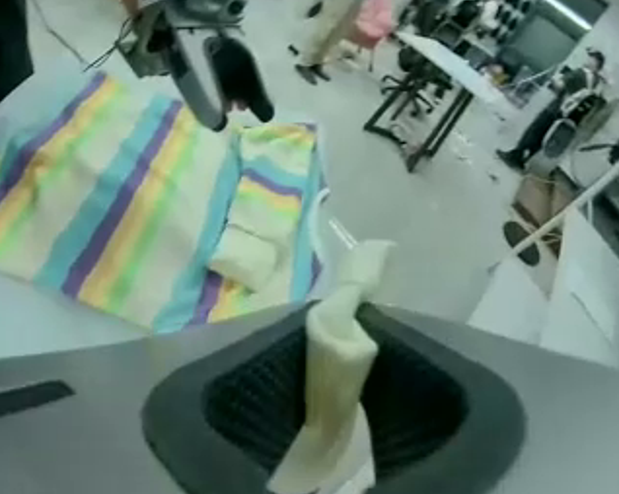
point 586,306 depth (from camera)	76 cm
depth separation point 82,141 to point 495,125	305 cm
point-to-point distance point 339,160–point 503,162	233 cm
farther of point 433,240 and point 503,162	point 503,162
